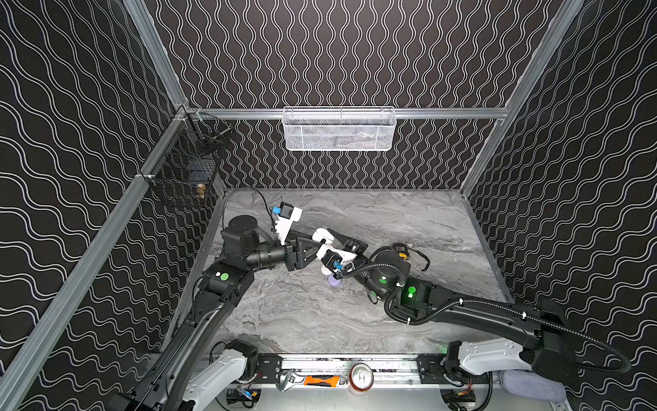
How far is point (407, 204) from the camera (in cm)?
117.7
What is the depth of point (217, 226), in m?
1.101
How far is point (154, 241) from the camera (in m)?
0.799
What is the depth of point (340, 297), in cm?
90.4
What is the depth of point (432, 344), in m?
0.810
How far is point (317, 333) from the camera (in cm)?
83.0
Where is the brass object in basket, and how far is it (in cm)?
(200, 188), 82.5 cm
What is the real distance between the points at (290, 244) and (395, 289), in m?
0.238
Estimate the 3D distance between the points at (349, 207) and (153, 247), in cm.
75.0
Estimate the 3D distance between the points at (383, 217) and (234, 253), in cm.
75.5
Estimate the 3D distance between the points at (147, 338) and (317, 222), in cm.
69.4
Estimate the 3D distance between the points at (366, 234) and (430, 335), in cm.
43.1
